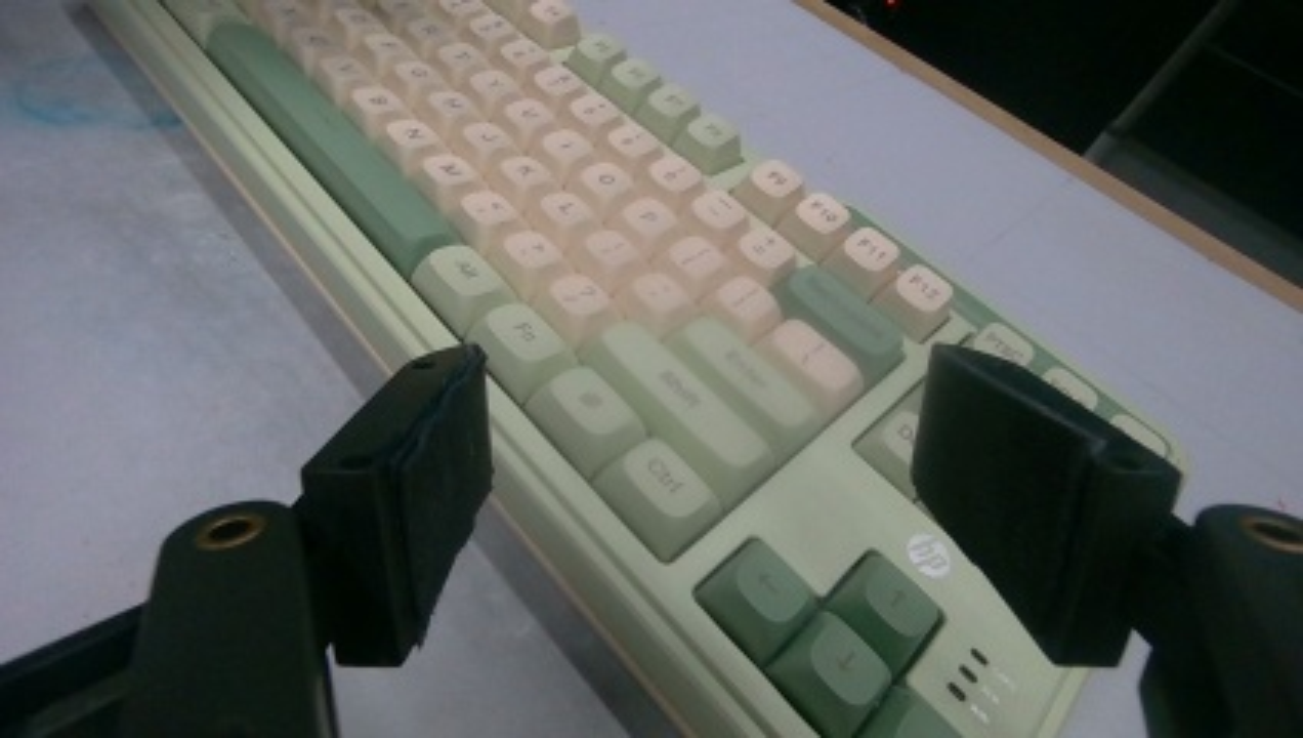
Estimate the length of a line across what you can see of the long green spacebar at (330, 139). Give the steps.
True size ≈ 1.7 cm
Opposite edges: (306, 163), (348, 123)
Size in pixels = √((348 − 306)² + (163 − 123)²) = 58 px
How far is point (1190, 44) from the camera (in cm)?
124.5
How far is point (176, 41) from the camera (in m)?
0.21
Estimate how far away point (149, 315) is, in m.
0.16
